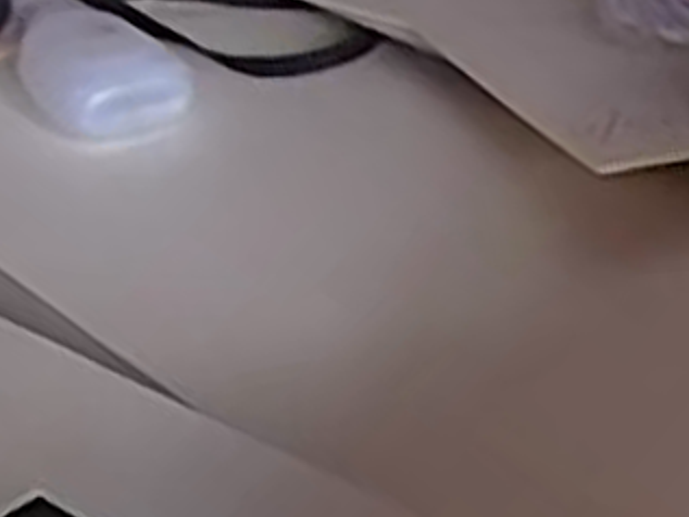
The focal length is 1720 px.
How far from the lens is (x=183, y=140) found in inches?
21.35

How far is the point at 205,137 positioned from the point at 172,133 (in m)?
0.011

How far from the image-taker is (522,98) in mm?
496

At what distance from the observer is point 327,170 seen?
0.559 metres

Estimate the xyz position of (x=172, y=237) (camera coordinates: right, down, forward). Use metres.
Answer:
(-0.054, -0.006, 0.543)

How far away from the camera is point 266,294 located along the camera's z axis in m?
0.553

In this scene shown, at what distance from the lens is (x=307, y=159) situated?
557 mm

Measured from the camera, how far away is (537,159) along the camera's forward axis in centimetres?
49.8

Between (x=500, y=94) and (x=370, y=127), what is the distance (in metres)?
0.069

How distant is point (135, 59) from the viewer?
532 mm

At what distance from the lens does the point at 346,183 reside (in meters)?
0.560

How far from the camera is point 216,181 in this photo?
54.9cm

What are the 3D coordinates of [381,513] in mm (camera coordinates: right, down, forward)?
(7, 51, 343)

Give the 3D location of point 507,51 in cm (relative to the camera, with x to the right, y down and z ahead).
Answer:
(5.1, -6.5, 54.1)
